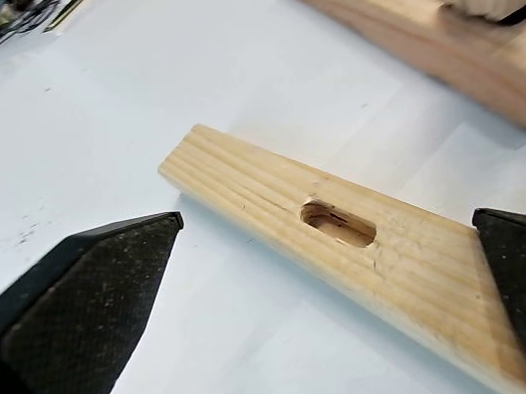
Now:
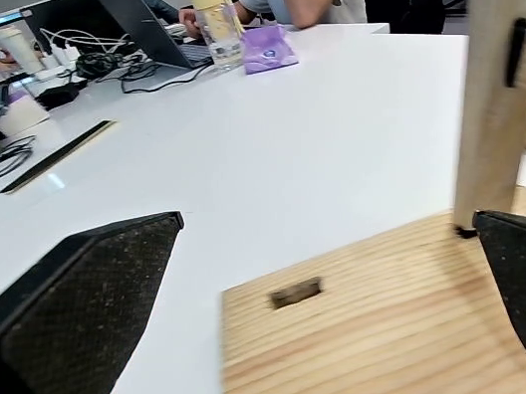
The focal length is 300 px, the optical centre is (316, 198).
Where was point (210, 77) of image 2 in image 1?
out of view
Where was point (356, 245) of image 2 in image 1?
out of view
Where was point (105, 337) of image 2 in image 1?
on the gripper
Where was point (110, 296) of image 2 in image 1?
on the gripper
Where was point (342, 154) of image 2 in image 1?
out of view
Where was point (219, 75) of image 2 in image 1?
out of view
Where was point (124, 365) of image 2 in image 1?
on the gripper
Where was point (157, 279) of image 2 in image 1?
on the gripper
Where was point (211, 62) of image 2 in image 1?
out of view
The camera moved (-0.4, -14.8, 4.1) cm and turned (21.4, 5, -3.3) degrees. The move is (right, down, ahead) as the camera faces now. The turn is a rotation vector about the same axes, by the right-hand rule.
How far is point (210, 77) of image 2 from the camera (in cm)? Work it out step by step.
Match in image 1: out of view, so can't triangulate
Depth by eye ≈ 71.6 cm
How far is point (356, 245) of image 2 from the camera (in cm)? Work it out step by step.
Match in image 1: out of view, so can't triangulate
Depth by eye ≈ 22.0 cm
